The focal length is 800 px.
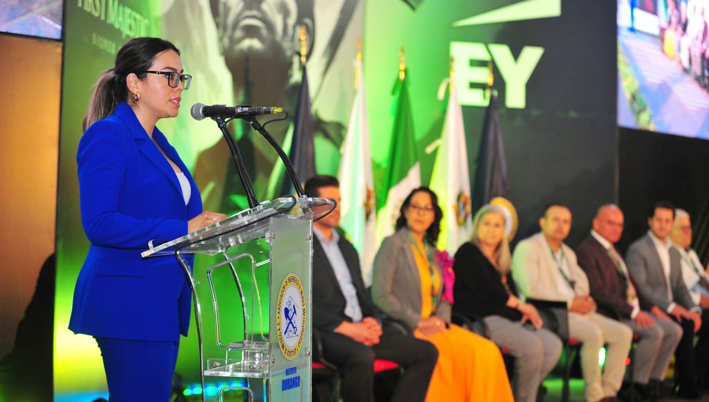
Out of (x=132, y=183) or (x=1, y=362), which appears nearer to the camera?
(x=132, y=183)

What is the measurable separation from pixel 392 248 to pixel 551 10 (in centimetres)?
333

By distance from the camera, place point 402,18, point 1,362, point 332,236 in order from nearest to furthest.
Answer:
point 1,362
point 332,236
point 402,18

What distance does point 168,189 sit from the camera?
94.1 inches

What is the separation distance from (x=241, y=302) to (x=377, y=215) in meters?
4.36

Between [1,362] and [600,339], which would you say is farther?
[600,339]

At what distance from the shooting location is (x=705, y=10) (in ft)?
27.5

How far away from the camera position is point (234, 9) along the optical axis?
564cm

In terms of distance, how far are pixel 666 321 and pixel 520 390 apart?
75.0 inches

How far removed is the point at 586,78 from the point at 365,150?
8.32 ft

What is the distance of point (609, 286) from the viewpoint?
645cm

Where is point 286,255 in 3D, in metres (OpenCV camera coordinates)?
(-0.19, 0.15, 2.21)

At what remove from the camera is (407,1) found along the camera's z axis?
6.88 meters

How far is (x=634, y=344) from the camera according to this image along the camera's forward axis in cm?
641

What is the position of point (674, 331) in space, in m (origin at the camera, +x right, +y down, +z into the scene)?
(2.60, 1.06, 6.49)

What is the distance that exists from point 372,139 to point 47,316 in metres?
3.24

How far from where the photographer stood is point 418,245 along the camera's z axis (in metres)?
5.36

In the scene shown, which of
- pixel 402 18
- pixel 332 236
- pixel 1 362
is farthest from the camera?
pixel 402 18

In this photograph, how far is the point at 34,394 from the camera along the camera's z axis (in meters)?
4.12

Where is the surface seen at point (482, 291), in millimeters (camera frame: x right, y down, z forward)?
(891, 633, 5586)

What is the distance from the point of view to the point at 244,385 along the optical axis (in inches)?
86.1

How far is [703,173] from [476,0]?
3.09 m

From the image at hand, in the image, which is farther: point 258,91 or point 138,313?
point 258,91
